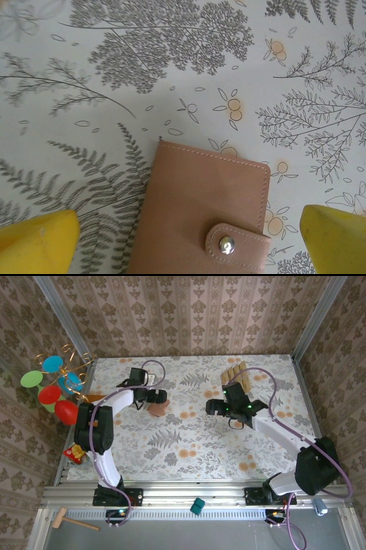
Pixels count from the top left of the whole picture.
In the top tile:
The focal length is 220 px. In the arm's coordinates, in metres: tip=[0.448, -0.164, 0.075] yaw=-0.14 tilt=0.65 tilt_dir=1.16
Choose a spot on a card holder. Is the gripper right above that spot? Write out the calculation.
Card holder: at (200, 205)
Spot straight below the gripper: (176, 206)
Error right in the image ≈ 0.014 m
Error up in the image ≈ 0.000 m
Image right, in the arm's axes = (cos(yaw), sin(yaw)) = (cos(-0.14), sin(-0.14)) = (0.990, -0.140)
Image up, in the arm's axes = (-sin(yaw), cos(yaw)) = (0.140, 0.990)
Move = error right × image right + error up × image up = 0.014 × (0.990, -0.140) + 0.000 × (0.140, 0.990) = (0.014, -0.002) m
New position = tip + move = (0.448, -0.164) + (0.014, -0.002) = (0.462, -0.166) m
Length of the move = √(0.014² + (-0.002)²) = 0.014 m
Lined up (within 0.02 m)? 0.014 < 0.02, so yes
